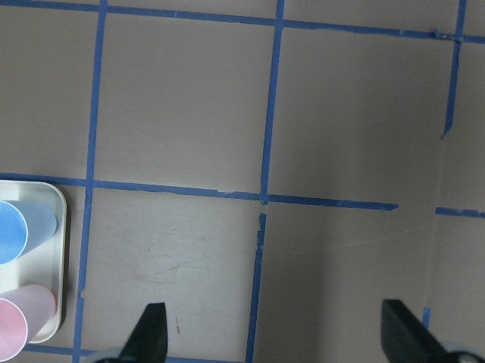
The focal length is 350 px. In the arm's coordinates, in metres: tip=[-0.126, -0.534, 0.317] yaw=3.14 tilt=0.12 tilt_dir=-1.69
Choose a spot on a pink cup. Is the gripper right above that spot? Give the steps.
Pink cup: pixel (27, 306)
Where the gripper would land: (252, 225)
Offset right in the image ≈ -0.275 m
Offset up in the image ≈ -0.084 m
Image right, in the arm's axes = (cos(yaw), sin(yaw)) = (cos(3.14), sin(3.14)) = (-1.000, 0.002)
Image up, in the arm's axes = (-sin(yaw), cos(yaw)) = (-0.002, -1.000)
Move = offset right · image right + offset up · image up = -0.275 · (-1.000, 0.002) + (-0.084) · (-0.002, -1.000) = (0.275, 0.083) m
Target = tip + move = (-0.126, -0.534) + (0.275, 0.083) = (0.149, -0.451) m
Distance to move = √(0.275² + 0.083²) = 0.287 m
Lined up (within 0.02 m)? 0.287 ≥ 0.02, so no
